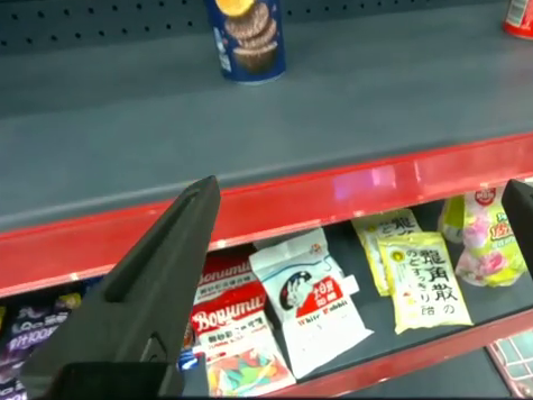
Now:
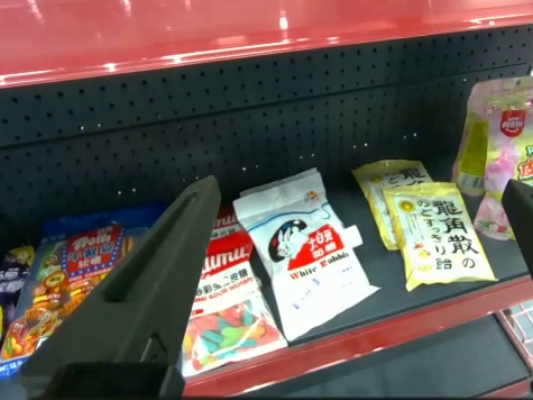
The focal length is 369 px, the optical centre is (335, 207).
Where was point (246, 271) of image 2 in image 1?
[261, 319]
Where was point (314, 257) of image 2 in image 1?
[318, 306]
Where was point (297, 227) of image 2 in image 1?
[304, 278]
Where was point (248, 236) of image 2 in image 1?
[262, 286]
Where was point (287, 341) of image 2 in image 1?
[296, 378]
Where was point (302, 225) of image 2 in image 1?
[307, 276]
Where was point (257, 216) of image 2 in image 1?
[269, 267]
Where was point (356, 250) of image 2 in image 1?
[353, 297]
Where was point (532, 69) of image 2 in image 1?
hidden
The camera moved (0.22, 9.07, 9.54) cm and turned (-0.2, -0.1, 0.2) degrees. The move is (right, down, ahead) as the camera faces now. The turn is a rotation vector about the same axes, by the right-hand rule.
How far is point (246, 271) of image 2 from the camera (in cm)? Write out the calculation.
Match in image 1: (261, 319)
Lens distortion: small
With the camera's turn undone = (261, 319) rotated by (0.2, 0.1, -0.2) degrees = (262, 318)
Shift in y = 318 - 271 = 47 px
Pixels from centre = 318 - 207 = 111 px
Depth = (focal length * move down - pixels from centre * move ahead) / shift = (369 * 9.07 - 111 * 9.54) / 47 = (3346.83 - 1058.94) / 47 = 2287.89 / 47 = 48.7 cm
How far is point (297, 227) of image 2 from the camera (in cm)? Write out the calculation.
Match in image 1: (304, 278)
Lens distortion: small
With the camera's turn undone = (304, 278) rotated by (0.2, 0.1, -0.2) degrees = (305, 277)
Shift in y = 277 - 227 = 50 px
Pixels from centre = 277 - 207 = 70 px
Depth = (focal length * move down - pixels from centre * move ahead) / shift = (369 * 9.07 - 70 * 9.54) / 50 = (3346.83 - 667.8) / 50 = 2679.03 / 50 = 53.6 cm
